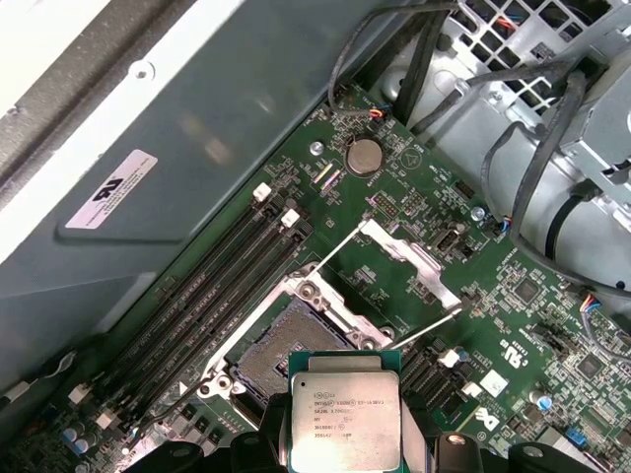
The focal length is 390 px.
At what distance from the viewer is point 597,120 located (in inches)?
5.73

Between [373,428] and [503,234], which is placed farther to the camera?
[503,234]

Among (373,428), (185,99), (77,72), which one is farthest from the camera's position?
(373,428)

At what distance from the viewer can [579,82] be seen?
0.513 feet

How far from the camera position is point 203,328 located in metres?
0.223

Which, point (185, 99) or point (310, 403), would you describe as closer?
point (185, 99)

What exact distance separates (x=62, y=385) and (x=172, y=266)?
95mm

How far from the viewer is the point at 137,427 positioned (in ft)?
0.720

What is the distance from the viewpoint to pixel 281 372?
8.68 inches

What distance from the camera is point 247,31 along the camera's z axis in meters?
0.105

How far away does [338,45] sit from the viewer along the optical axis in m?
0.181

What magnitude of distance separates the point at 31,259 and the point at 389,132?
0.183m

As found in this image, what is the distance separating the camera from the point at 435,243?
22.2 cm

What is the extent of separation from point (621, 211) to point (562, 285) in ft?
0.205

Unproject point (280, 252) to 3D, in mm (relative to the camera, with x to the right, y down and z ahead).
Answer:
(-19, 6, 222)

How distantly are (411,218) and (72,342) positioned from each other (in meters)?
0.196

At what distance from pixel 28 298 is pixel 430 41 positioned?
0.235 metres

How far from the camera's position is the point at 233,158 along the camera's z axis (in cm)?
18.2

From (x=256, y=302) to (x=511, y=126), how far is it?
18.6 cm

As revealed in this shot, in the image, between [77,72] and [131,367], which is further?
[131,367]

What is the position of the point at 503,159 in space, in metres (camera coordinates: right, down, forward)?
(0.117, -0.052, 0.241)

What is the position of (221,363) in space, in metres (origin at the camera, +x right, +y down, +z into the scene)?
(-0.053, 0.069, 0.222)

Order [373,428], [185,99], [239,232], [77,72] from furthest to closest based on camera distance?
1. [239,232]
2. [373,428]
3. [185,99]
4. [77,72]
